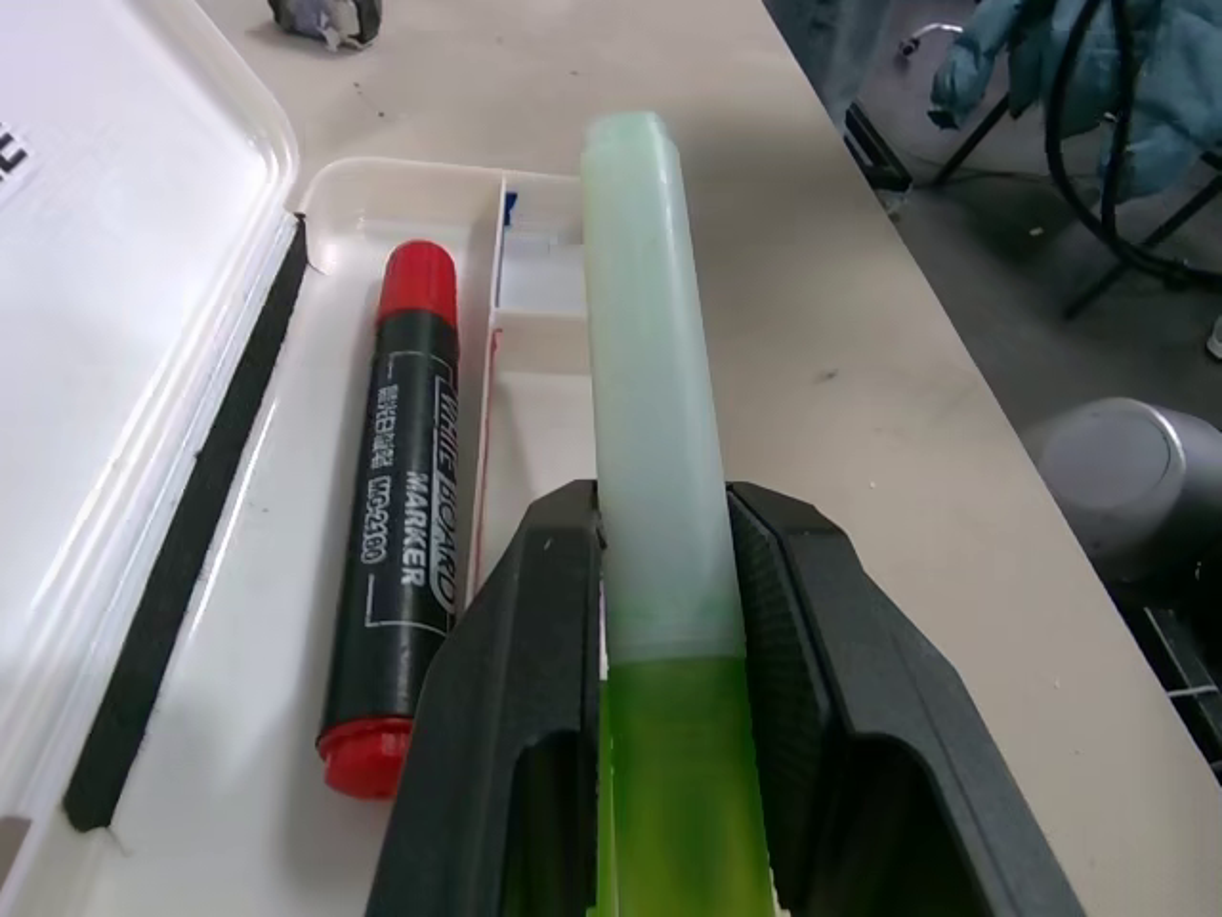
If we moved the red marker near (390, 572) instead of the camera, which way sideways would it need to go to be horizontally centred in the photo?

right

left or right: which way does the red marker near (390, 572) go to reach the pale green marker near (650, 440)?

right

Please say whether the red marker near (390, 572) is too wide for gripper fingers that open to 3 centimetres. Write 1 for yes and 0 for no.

0

